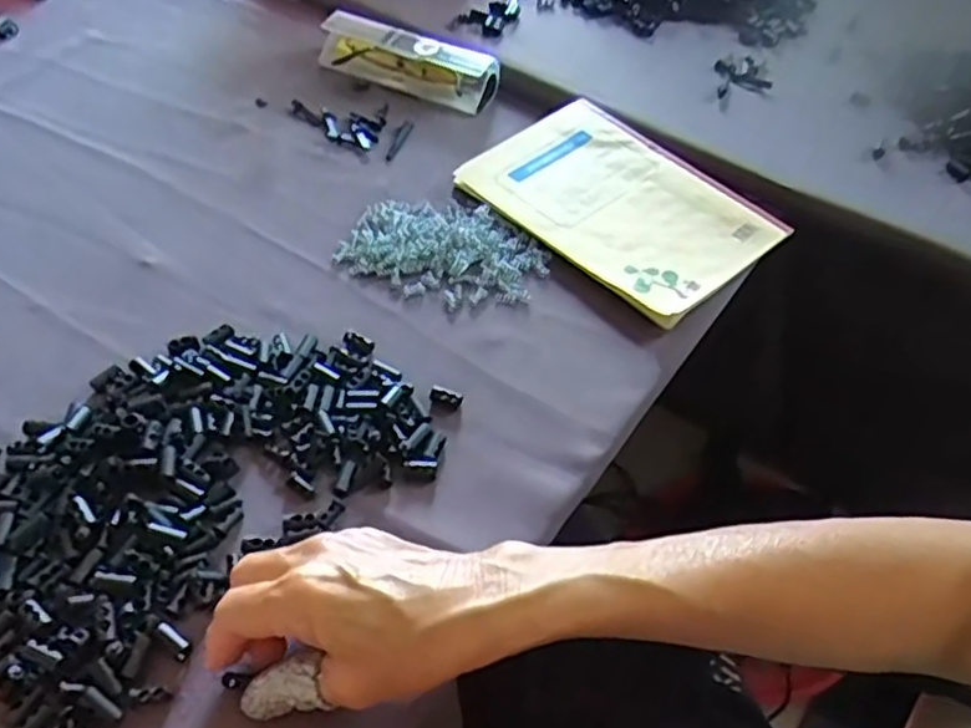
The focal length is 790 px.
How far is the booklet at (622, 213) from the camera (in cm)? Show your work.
Edges: (453, 175), (792, 230)
True size ~ 24.8 cm
Size in the image = sqrt((792 - 453)**2 + (230 - 175)**2) = 343 px
Depth = focal length * true size / size in the image = 790 * 24.8 / 343 = 57.1 cm
